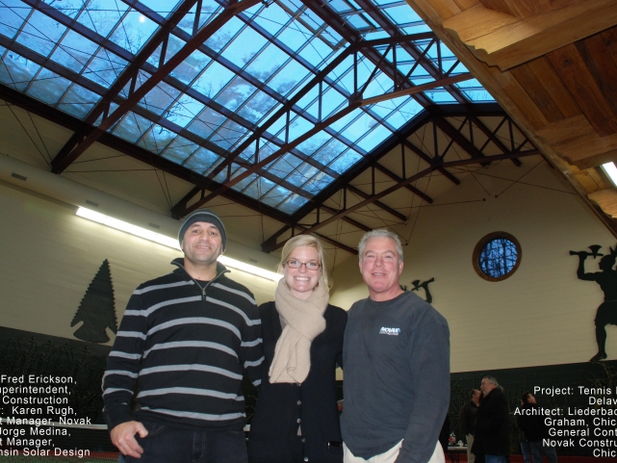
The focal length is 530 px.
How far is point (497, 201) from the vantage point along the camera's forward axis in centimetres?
1636

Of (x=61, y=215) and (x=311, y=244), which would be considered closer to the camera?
(x=311, y=244)

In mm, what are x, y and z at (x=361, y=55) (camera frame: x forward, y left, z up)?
(12970, -1291, 4296)

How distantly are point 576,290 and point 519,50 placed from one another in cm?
1224

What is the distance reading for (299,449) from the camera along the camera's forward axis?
2162 mm

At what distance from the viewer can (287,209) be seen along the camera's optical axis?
709 inches

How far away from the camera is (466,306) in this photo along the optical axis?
15.9m

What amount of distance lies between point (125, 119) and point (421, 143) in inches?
333

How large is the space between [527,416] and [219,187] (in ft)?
34.6

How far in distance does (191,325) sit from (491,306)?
567 inches

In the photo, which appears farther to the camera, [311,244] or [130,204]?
[130,204]

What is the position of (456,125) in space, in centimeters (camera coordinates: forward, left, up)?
(1575, -439, 313)

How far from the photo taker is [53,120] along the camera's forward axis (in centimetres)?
1314

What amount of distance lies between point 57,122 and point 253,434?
13.0 metres

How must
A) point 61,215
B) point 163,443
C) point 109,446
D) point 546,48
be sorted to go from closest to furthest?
1. point 163,443
2. point 546,48
3. point 109,446
4. point 61,215

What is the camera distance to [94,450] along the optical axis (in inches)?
435

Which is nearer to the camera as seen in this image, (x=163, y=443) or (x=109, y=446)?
(x=163, y=443)

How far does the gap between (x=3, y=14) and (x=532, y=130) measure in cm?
1056

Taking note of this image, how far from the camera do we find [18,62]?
11.7 meters

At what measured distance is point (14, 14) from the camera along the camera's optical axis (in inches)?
413

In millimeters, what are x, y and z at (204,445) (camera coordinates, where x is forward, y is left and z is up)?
(2011, 393, -808)

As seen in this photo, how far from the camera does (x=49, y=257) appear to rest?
43.8 feet

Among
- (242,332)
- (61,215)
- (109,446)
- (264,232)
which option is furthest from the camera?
(264,232)
